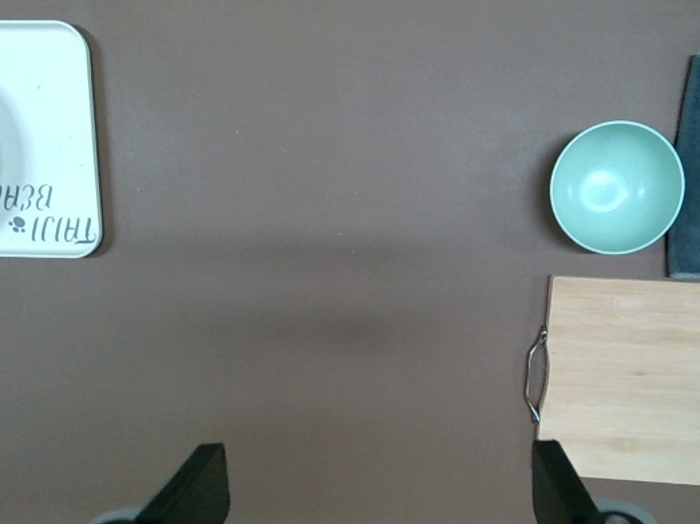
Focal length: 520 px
the mint green bowl span across (centimeters) = 13.1
the mint green bowl depth (centimeters) = 55.7
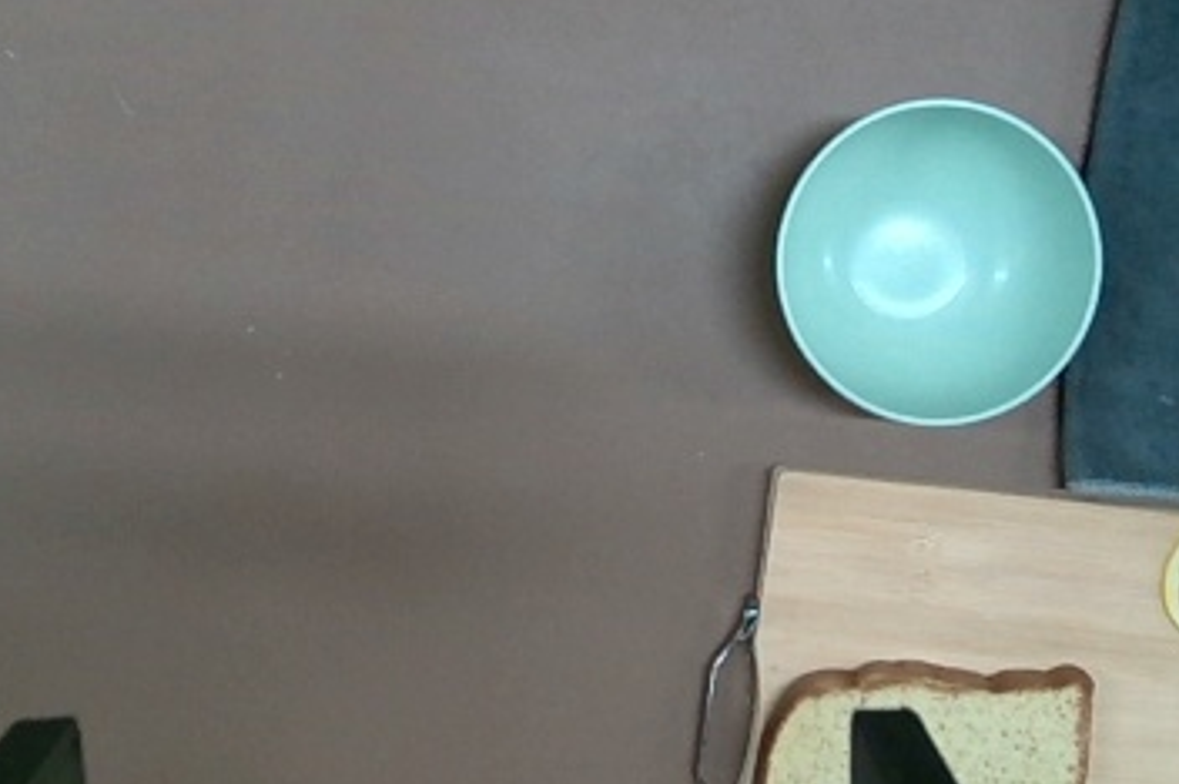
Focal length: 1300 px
the wooden cutting board depth (centimeters) = 57.3
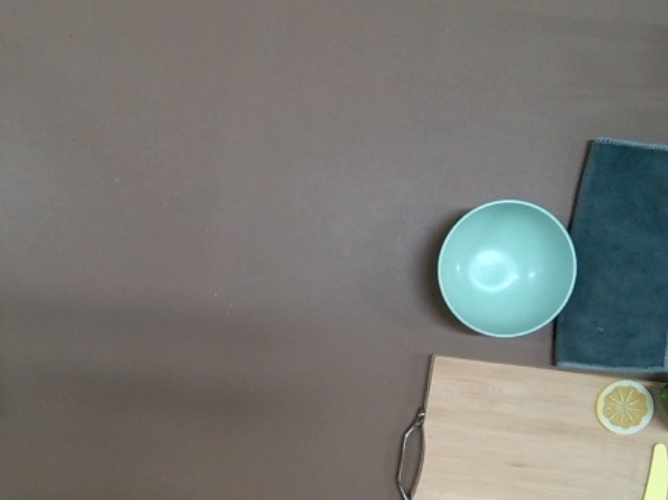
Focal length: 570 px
the slice at pixel column 624, row 403 depth (centimeters) = 59.3
